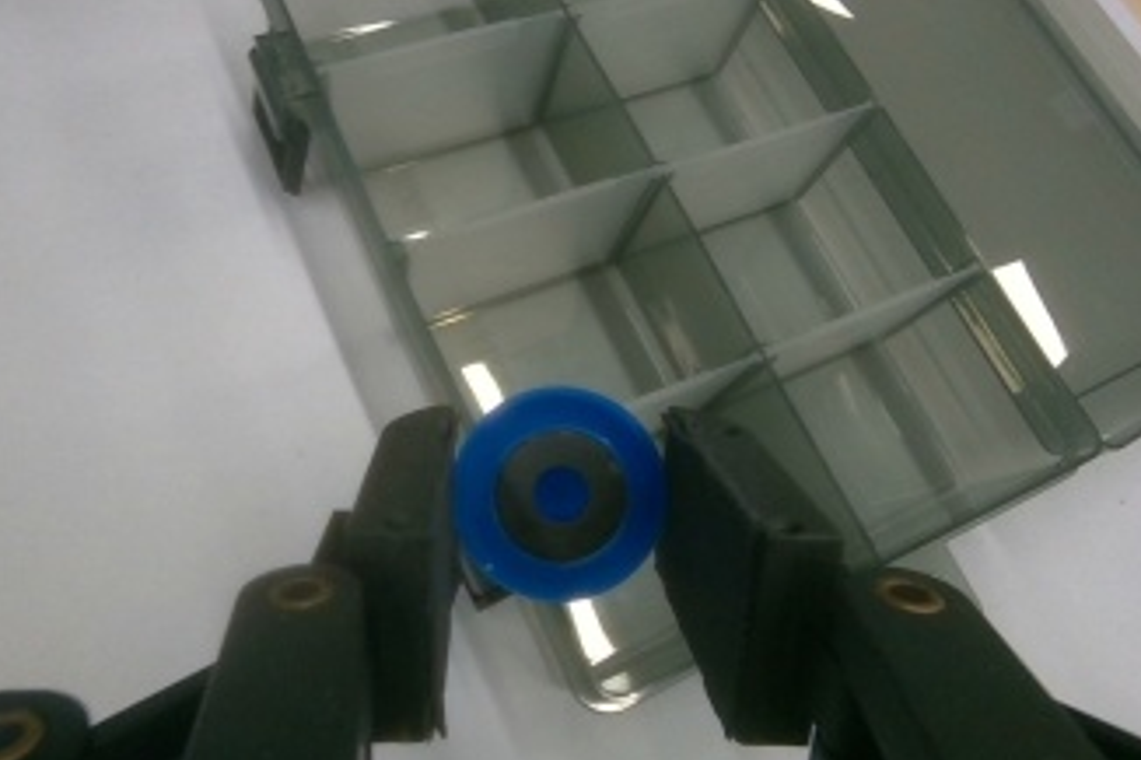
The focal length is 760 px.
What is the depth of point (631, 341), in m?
0.205
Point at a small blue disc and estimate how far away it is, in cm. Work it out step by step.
Pixel: (547, 411)
Edges: (560, 390), (560, 600)
Span in the image = 600 - 390 = 210 px
Physical span ~ 2.5 cm
Distance from the camera = focal length * physical span / span in the image = 760 * 2.5 / 210 = 9.0 cm
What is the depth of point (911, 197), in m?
0.193
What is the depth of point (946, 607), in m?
0.064
